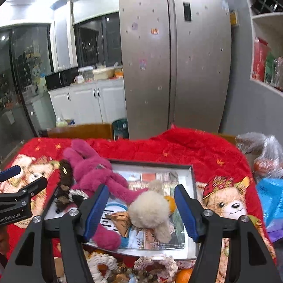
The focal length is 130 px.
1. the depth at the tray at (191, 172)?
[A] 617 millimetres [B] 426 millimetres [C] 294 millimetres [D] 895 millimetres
[C]
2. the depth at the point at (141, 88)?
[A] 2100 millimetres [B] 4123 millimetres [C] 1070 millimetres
[C]
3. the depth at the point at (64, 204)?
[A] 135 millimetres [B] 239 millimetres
[B]
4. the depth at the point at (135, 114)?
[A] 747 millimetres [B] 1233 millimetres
[B]
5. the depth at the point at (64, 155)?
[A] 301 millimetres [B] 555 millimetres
[A]
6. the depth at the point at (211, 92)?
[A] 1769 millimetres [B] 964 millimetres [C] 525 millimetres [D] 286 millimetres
[B]
